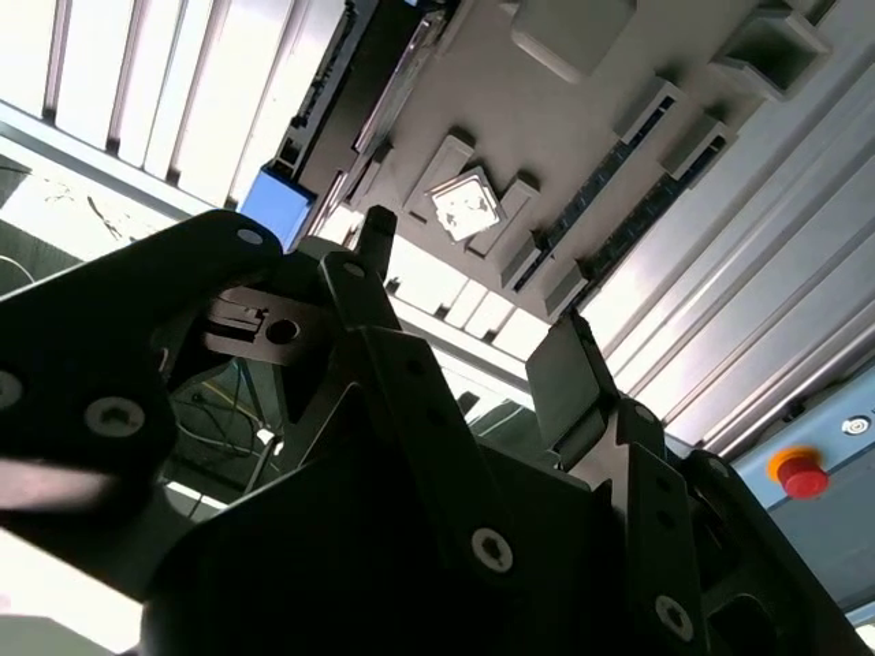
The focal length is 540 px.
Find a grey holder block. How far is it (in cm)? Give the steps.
Pixel: (454, 153)
Endpoints: (415, 217), (461, 139)
Size in pixels = √((461 - 415)² + (217 - 139)²) = 91 px
Actual size ≈ 5.4 cm
Distance = focal length × actual size / size in pixels = 540 × 5.4 / 91 = 32.0 cm
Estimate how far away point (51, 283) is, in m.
0.07
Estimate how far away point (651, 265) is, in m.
0.36
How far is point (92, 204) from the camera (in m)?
1.27
